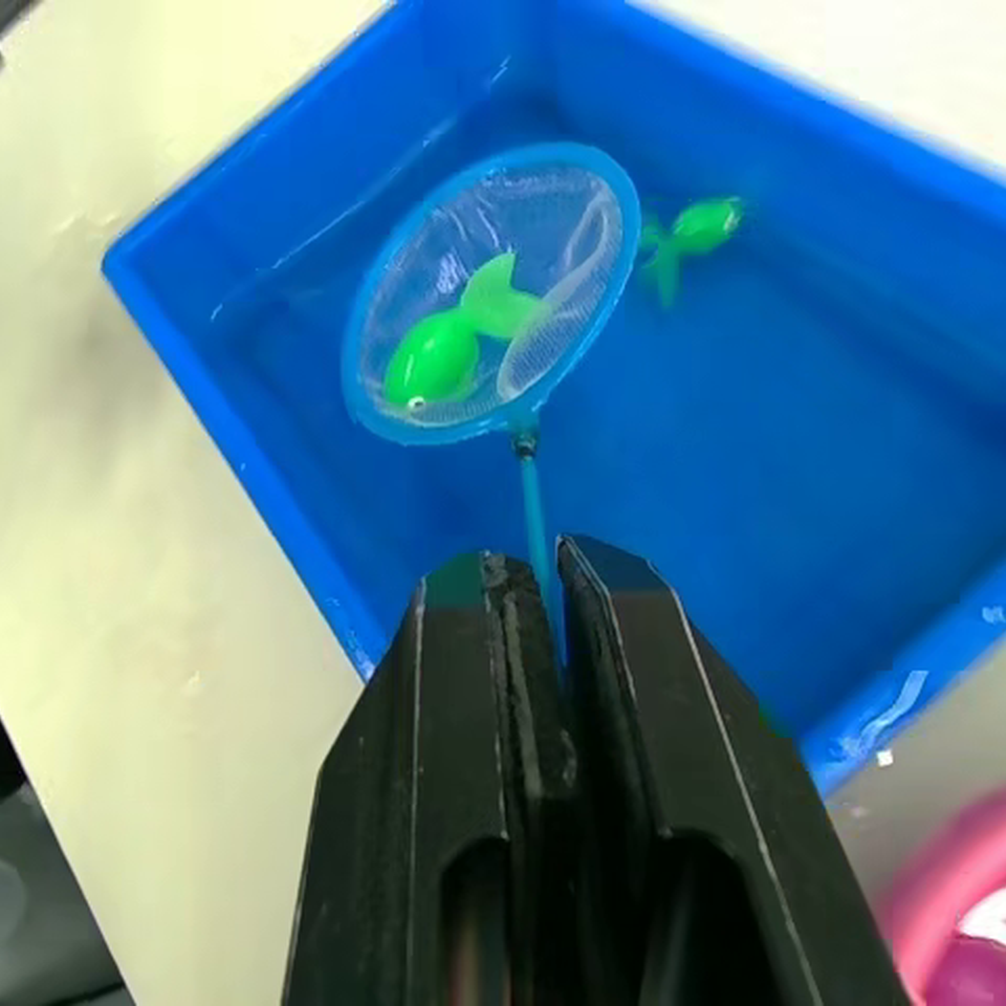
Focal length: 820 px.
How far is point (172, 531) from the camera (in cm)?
32.9
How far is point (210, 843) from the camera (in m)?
0.27
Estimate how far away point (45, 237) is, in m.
0.46
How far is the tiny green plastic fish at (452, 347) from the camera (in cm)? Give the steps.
Real span ≈ 3.8 cm
Endpoints: (395, 405), (512, 288)
Span in pixels = √((512 - 395)² + (405 - 288)²) = 165 px
Depth = focal length · real span / span in pixels = 820 · 3.8 / 165 = 18.9 cm
